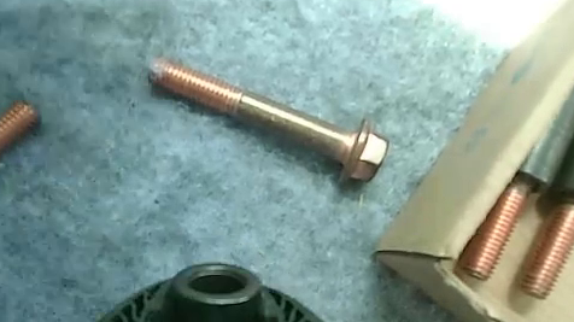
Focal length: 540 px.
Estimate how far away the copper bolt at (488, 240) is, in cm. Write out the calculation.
True size ≈ 3.2 cm
Endpoints: (471, 275), (520, 176)
Apparent size = √((520 − 471)² + (275 − 176)²) = 110 px
Distance from the camera = focal length × true size / apparent size = 540 × 3.2 / 110 = 15.7 cm
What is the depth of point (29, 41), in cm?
16.9
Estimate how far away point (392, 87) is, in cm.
17.4
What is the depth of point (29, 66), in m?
0.168
